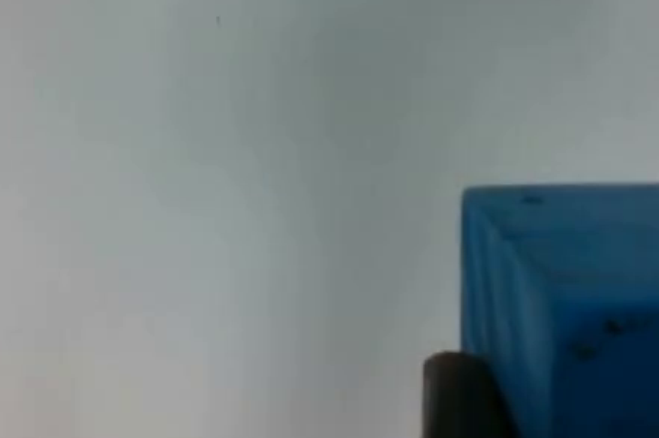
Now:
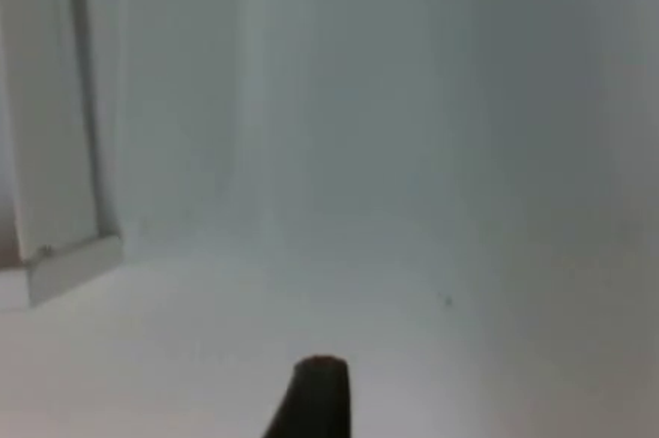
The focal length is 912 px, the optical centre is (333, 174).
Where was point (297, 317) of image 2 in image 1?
out of view
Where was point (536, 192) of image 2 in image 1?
out of view
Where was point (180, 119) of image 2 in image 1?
out of view
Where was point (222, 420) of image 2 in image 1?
out of view
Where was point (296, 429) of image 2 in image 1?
on the gripper
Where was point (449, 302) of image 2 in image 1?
out of view
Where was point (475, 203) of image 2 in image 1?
out of view
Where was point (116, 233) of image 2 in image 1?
out of view
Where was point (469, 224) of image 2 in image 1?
out of view
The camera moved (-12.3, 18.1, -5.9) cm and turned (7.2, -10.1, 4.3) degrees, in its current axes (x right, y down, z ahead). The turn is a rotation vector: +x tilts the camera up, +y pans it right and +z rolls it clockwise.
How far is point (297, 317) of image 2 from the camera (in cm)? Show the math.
Same point in image 1: out of view, so can't triangulate
Depth ≈ 32.4 cm
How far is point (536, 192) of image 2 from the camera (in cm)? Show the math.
Same point in image 1: out of view, so can't triangulate
Depth ≈ 31.7 cm
